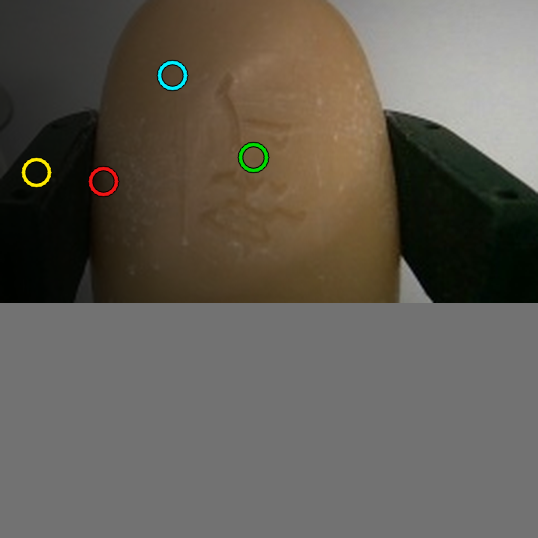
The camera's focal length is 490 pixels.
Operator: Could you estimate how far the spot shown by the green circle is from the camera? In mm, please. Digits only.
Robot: 77
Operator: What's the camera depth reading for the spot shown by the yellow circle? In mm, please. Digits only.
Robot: 70
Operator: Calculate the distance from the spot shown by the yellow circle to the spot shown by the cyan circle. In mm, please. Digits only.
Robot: 27
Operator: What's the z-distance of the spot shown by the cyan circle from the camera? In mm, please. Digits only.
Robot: 81
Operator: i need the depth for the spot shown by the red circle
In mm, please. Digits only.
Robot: 80
